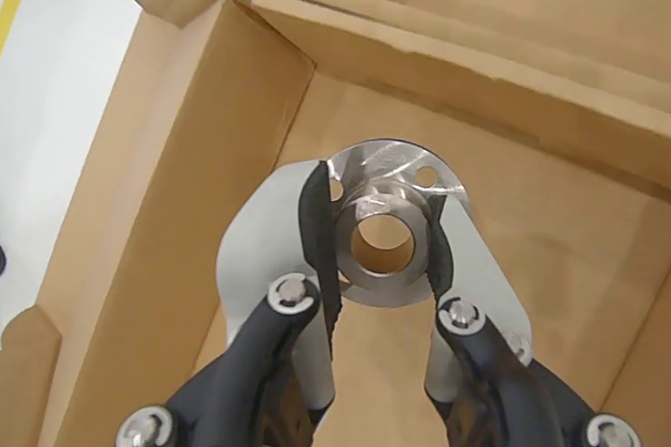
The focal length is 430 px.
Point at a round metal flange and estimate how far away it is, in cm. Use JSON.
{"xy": [384, 178], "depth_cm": 12.6}
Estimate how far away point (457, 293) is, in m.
0.094
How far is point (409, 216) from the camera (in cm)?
12.3
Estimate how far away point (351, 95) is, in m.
0.234
